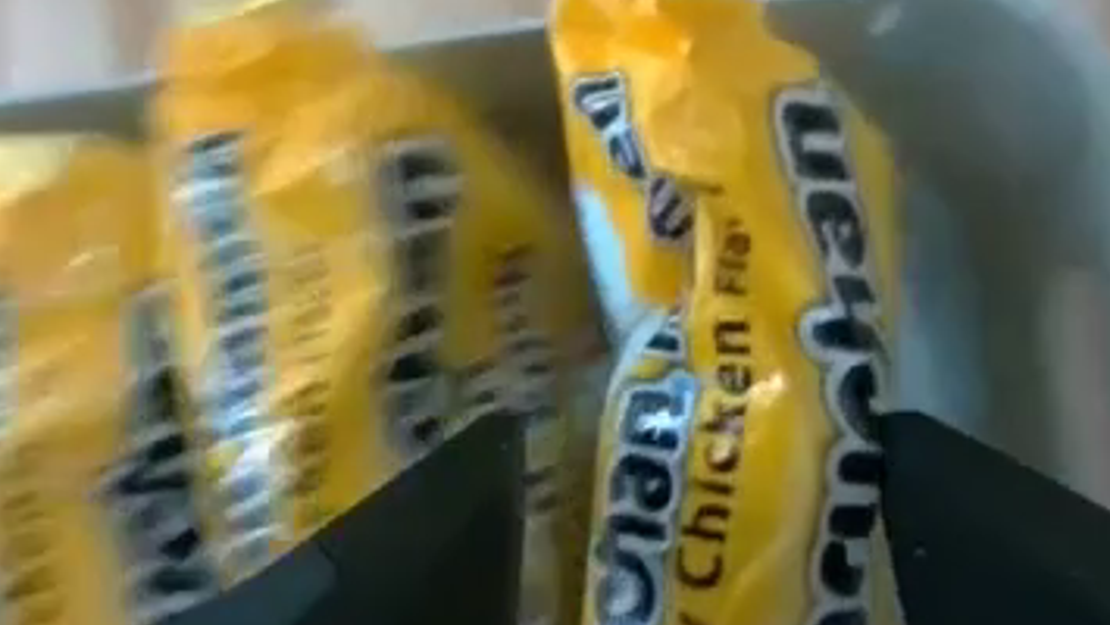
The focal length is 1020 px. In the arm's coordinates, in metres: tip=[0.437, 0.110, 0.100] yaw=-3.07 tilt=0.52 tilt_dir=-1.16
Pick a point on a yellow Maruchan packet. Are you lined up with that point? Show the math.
Yellow Maruchan packet: pixel (720, 310)
Going straight down, the gripper lands at: (719, 463)
Offset right in the image ≈ 0.001 m
Offset up in the image ≈ 0.015 m
Image right, in the arm's axes = (cos(yaw), sin(yaw)) = (cos(-3.07), sin(-3.07)) = (-0.997, -0.072)
Image up, in the arm's axes = (-sin(yaw), cos(yaw)) = (0.072, -0.997)
Move = offset right × image right + offset up × image up = 0.001 × (-0.997, -0.072) + 0.015 × (0.072, -0.997) = (0.000, -0.015) m
Goal = tip + move = (0.437, 0.110) + (0.000, -0.015) = (0.437, 0.095) m
Length of the move = √(0.000² + (-0.015)²) = 0.015 m
Lined up (within 0.02 m)? 0.015 < 0.02, so yes
